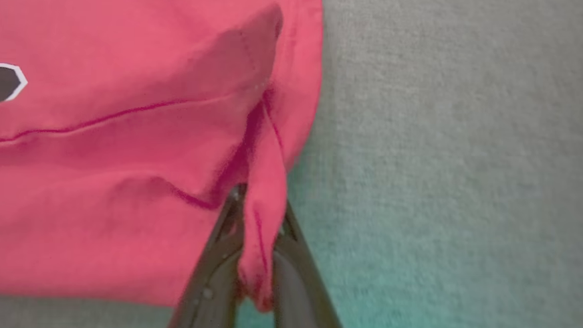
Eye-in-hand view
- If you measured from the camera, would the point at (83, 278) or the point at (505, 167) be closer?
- The point at (83, 278)
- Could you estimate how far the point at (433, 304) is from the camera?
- 11.0 cm
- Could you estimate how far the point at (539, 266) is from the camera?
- 11.8 cm
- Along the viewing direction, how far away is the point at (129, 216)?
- 10.3 cm
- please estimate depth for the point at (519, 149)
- 13.9 cm
